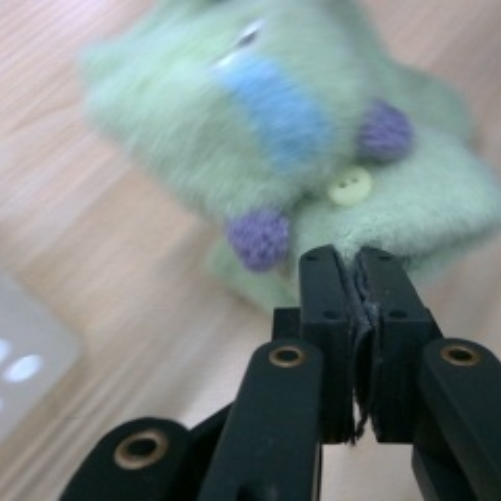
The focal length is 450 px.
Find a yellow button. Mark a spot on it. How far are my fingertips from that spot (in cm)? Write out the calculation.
Where the fingertips would meet: pixel (350, 276), depth: about 11.2 cm
Yellow button: pixel (349, 188), depth: about 10.7 cm
Forward = object depth - fingertip depth = 10.7 - 11.2 = -0.5 cm
Right of the fingertips: about -0.1 cm
Down from the fingertips: about -2.1 cm
Total distance = sqrt(forward^2 + right^2 + down^2) = sqrt((-0.5)^2 + (-0.1)^2 + (-2.1)^2) = 2.2 cm
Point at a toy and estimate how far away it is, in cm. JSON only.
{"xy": [301, 136], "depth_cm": 11.1}
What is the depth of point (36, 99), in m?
0.227
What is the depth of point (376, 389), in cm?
7.8
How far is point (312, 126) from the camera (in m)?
0.112
